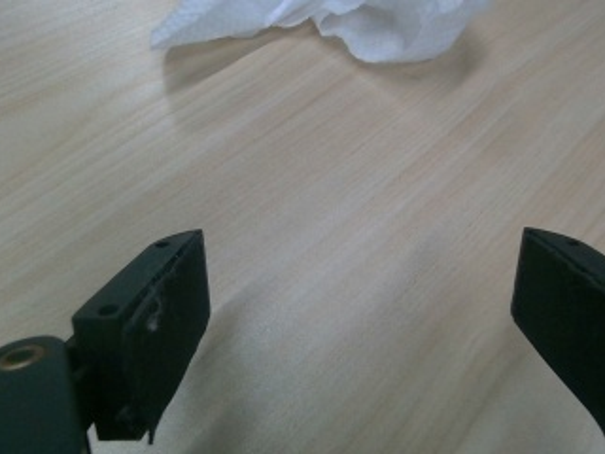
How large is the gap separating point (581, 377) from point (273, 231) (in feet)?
0.292

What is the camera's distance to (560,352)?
0.259ft

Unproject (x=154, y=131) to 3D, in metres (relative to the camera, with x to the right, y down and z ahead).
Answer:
(-0.054, -0.035, 0.151)

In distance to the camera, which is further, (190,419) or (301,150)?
(301,150)

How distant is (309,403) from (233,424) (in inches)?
0.78

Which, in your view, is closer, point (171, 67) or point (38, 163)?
point (38, 163)

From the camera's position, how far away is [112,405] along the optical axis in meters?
0.066

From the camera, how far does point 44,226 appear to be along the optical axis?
0.131 m

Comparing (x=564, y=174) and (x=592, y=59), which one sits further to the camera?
(x=592, y=59)

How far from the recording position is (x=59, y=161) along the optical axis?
0.143m

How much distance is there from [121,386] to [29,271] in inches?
3.13

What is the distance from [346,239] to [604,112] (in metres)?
0.127

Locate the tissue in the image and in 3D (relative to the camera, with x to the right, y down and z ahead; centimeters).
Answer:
(337, 21), at (1.6, -9.4, 18.7)

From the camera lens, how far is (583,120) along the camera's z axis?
162 millimetres

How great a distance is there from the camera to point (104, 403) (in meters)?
0.066

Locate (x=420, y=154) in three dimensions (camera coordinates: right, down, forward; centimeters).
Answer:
(4.4, -2.7, 15.0)

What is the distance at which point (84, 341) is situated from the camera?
0.064 meters

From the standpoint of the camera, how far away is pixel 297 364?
11.2 cm
